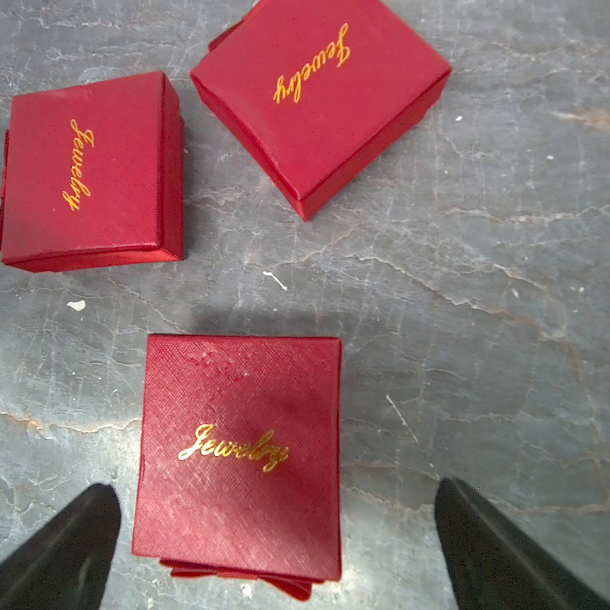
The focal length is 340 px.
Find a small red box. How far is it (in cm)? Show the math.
Location: (91, 174)
Opposite edges: (2, 181), (182, 164)
Apparent span = sqrt((182 - 2)^2 + (181 - 164)^2) = 181 px
Physical span ≈ 9.0 cm
Distance = focal length * physical span / apparent span = 340 * 9.0 / 181 = 16.9 cm
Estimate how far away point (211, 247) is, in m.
0.189
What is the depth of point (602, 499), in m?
0.146
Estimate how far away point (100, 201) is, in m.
0.162
